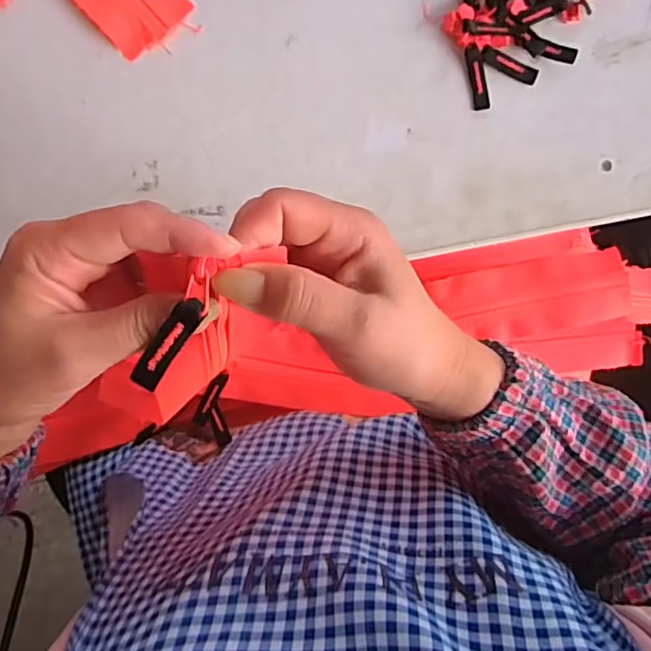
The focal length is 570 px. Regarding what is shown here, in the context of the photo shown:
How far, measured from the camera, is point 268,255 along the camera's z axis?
23.1 cm

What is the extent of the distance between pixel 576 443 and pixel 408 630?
5.44 inches

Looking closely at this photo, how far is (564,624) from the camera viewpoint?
236 mm

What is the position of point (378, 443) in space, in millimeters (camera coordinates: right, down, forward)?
(33, 74, 360)

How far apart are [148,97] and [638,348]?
0.440m

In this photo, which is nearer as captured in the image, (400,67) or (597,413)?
(597,413)

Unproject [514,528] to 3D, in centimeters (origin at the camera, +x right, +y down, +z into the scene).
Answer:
(11.2, 12.0, 33.8)

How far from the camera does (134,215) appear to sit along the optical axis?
0.218m

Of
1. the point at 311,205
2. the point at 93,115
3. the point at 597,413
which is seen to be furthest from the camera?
the point at 93,115

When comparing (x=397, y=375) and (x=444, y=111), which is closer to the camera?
(x=397, y=375)

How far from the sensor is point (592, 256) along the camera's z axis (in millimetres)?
482

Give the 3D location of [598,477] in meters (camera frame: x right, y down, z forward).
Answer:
(0.144, 0.080, 0.303)

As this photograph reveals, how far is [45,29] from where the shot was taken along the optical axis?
0.426 m

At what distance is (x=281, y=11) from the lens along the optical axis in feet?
1.427

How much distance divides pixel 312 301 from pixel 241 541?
0.457 feet

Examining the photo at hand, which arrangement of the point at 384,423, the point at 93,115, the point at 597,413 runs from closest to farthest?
the point at 597,413 → the point at 384,423 → the point at 93,115

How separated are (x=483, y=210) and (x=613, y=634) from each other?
0.304m

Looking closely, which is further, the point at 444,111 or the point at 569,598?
the point at 444,111

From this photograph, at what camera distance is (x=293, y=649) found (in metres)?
0.242

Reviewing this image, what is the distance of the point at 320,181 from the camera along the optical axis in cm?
44.6

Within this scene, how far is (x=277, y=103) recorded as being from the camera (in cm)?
43.8

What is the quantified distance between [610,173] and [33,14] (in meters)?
0.457
